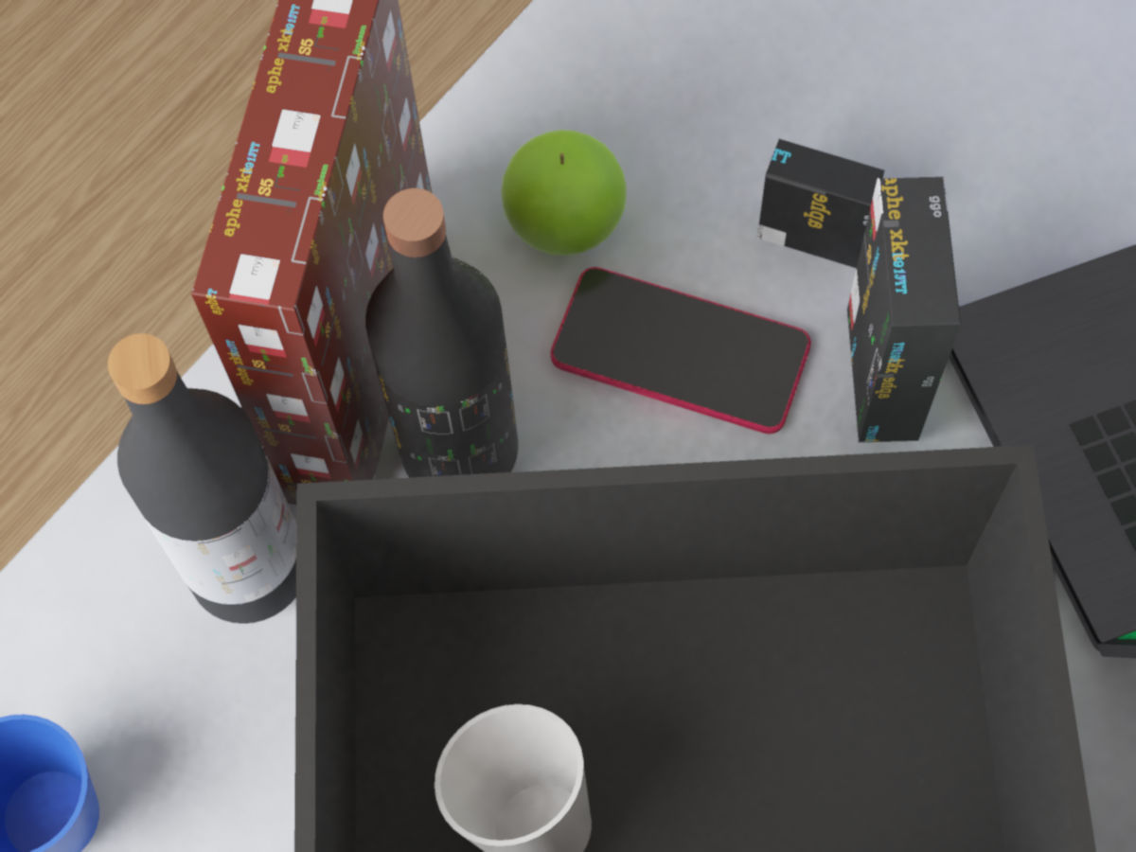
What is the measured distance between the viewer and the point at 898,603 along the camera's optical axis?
1.20m

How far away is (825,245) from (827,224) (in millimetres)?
27

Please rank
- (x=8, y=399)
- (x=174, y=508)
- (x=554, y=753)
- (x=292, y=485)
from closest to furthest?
(x=174, y=508) → (x=554, y=753) → (x=292, y=485) → (x=8, y=399)

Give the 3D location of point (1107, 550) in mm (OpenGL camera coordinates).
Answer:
(331, -76, -1198)

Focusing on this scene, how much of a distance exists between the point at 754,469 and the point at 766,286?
0.26m

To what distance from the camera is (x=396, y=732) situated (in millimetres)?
1173

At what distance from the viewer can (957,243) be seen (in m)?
1.30

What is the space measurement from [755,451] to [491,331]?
0.25 m

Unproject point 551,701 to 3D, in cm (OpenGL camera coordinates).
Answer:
(-1.0, -16.7, -117.8)

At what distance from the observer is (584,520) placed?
3.613 ft

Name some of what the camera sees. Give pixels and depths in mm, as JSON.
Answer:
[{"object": "bottle", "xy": [204, 487], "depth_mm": 1023}, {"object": "phone", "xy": [682, 349], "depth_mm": 1263}]

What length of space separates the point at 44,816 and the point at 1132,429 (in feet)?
2.32

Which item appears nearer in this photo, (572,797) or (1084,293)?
(572,797)

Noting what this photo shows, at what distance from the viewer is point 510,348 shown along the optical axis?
127.6cm

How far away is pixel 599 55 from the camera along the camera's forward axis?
1.36 meters

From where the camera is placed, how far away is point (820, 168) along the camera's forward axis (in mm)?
1226

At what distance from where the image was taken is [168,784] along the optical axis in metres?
1.17
